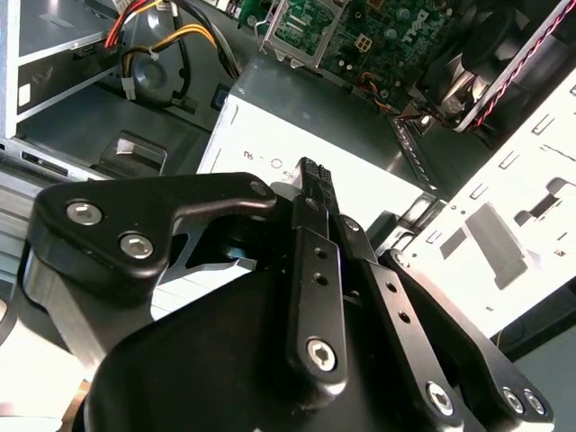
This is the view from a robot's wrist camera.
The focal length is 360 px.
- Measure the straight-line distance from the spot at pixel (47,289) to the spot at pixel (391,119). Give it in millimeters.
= 303
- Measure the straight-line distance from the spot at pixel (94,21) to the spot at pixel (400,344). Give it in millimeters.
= 321
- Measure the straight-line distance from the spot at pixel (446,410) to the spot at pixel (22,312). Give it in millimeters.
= 94
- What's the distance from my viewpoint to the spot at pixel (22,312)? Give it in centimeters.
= 8.2
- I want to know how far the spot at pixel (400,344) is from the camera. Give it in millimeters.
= 76
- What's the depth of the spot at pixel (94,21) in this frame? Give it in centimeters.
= 27.7
